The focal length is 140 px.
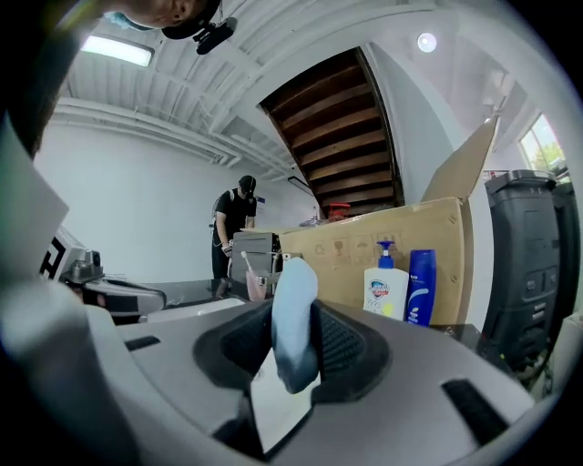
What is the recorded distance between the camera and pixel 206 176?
2150 millimetres

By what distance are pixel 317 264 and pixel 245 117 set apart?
209.5 centimetres

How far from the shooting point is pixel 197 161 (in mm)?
2008

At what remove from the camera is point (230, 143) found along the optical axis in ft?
6.135

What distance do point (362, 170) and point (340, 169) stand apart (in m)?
0.322

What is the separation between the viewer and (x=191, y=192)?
1948mm

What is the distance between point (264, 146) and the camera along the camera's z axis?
2.368 meters

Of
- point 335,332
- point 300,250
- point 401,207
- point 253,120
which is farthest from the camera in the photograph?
point 253,120

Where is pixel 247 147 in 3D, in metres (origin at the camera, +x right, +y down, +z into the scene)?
(-0.797, -1.441, 2.084)

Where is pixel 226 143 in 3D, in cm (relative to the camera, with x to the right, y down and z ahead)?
(-115.2, -151.3, 197.8)

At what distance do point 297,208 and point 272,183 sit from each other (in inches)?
41.90

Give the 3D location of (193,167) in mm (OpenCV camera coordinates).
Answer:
(-1748, -1115, 1965)

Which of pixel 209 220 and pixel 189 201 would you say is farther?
pixel 209 220

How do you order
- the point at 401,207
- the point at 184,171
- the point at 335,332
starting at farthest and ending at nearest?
1. the point at 184,171
2. the point at 401,207
3. the point at 335,332

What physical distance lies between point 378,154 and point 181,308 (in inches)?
89.57

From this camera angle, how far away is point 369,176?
1810mm

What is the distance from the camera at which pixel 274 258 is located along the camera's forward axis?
854mm

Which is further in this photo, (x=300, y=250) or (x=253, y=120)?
(x=253, y=120)

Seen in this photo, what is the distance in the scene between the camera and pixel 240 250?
1073mm

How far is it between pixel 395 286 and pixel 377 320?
213mm

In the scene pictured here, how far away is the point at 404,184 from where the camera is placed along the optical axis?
5.167 feet

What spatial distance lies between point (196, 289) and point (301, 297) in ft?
1.966

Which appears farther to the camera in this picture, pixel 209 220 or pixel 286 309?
pixel 209 220
